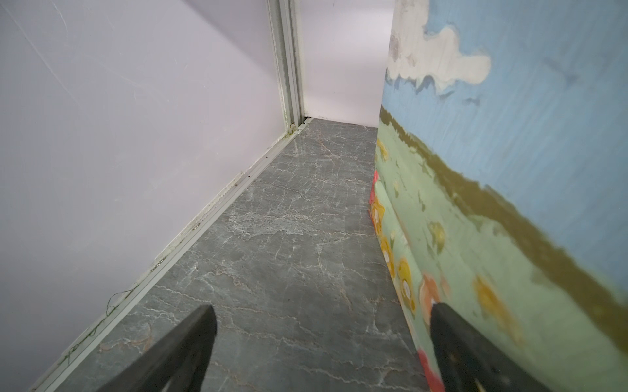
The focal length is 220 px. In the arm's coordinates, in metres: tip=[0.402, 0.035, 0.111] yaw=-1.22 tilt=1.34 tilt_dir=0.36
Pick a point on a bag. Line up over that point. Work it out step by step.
Bag: at (492, 169)
Going straight down, the gripper lands at: (322, 383)
Gap right in the picture ≈ 0.069 m
Gap up in the picture ≈ 0.028 m
Picture right, in the arm's axes = (cos(yaw), sin(yaw)) = (cos(-1.22), sin(-1.22)) = (0.344, -0.939)
Picture up, in the arm's axes = (-sin(yaw), cos(yaw)) = (0.939, 0.344)
Move = gap right × picture right + gap up × picture up = 0.069 × (0.344, -0.939) + 0.028 × (0.939, 0.344) = (0.050, -0.055) m
Target = tip + move = (0.402, 0.035) + (0.050, -0.055) = (0.452, -0.020) m
Distance to move = √(0.050² + (-0.055)²) = 0.074 m
Lined up to begin with (within 0.02 m)? 0.074 ≥ 0.02, so no
